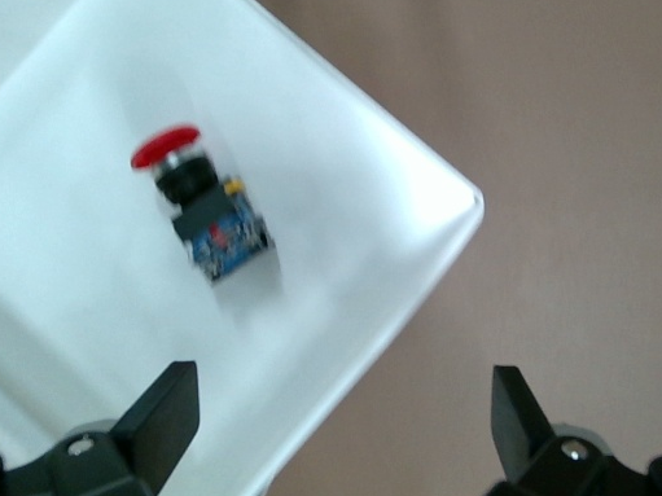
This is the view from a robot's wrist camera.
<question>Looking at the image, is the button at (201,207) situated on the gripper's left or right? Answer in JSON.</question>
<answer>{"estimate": "left"}</answer>
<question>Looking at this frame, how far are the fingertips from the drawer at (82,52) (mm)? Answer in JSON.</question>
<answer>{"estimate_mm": 247}</answer>
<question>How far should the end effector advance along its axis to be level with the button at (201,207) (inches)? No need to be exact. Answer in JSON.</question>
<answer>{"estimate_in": 4}</answer>
